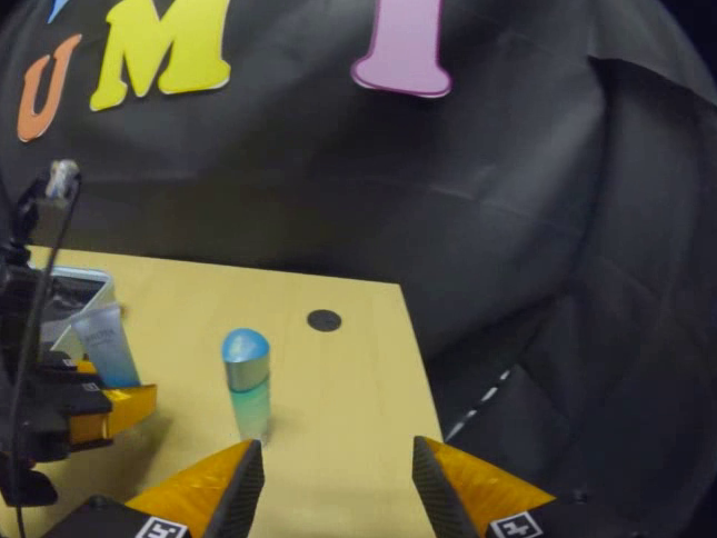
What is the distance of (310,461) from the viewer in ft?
0.996

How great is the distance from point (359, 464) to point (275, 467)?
0.088 m

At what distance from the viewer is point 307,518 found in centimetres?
23.9

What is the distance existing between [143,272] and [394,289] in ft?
1.616

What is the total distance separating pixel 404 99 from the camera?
504 millimetres

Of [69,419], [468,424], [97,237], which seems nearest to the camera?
[69,419]

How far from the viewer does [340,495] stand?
0.271 meters

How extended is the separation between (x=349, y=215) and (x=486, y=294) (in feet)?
1.151

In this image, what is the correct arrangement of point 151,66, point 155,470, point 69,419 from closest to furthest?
point 69,419 → point 155,470 → point 151,66

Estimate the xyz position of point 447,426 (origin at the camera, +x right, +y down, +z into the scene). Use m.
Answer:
(0.293, 0.566, 0.986)

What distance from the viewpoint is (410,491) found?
282mm

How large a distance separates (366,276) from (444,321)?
0.720 feet

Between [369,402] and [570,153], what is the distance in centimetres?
64.0

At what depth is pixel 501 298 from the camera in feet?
2.370

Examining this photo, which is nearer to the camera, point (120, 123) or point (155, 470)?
point (155, 470)

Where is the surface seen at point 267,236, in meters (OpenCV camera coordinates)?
(-0.168, -0.070, 0.627)

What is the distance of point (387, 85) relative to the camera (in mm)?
474

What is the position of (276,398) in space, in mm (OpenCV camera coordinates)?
(-96, 173, 377)

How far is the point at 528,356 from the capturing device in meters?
0.801

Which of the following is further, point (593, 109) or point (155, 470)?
point (593, 109)

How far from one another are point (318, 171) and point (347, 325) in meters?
0.292

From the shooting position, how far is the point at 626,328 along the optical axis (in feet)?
1.804

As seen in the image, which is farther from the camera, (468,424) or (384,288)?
(468,424)
